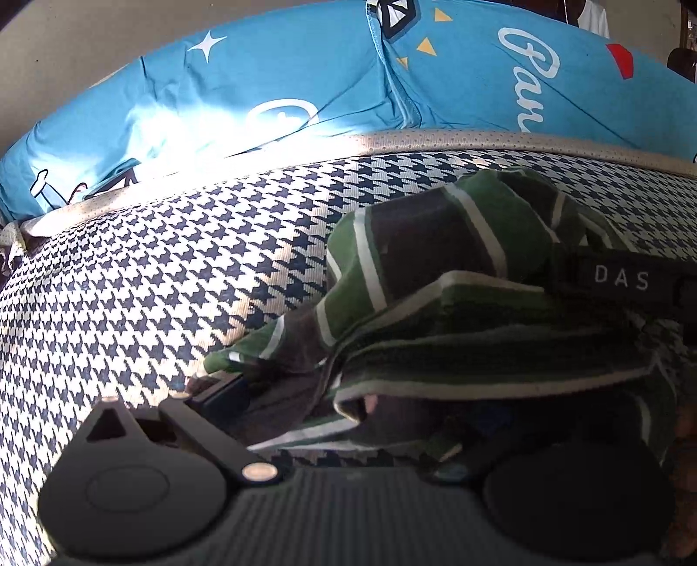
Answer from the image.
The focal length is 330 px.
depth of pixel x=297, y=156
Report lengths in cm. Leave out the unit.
26.3
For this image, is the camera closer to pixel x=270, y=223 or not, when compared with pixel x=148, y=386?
nope
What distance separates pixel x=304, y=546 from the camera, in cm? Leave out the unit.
4.0
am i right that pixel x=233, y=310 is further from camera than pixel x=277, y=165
nope
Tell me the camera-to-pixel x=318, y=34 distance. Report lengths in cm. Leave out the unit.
20.8
